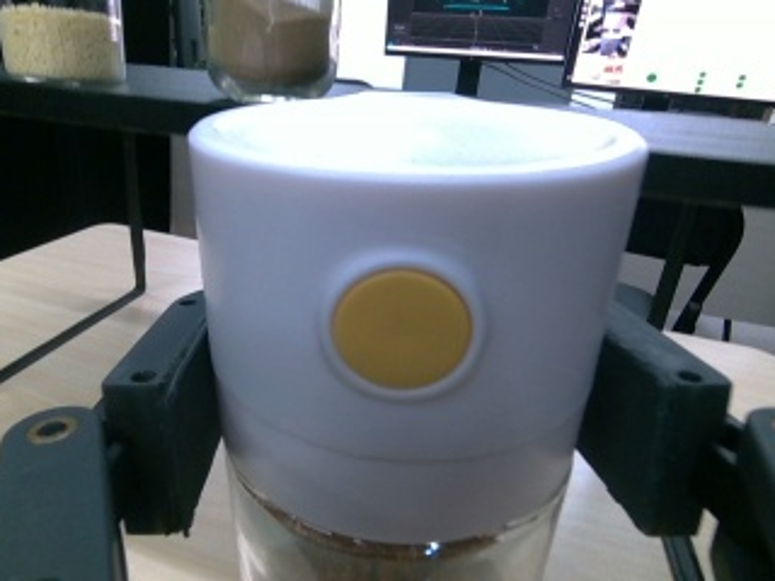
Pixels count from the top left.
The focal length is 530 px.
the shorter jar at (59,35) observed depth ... 0.246 m
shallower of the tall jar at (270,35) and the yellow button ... the yellow button
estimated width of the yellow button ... 0.015 m
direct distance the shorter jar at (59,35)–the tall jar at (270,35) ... 0.110 m
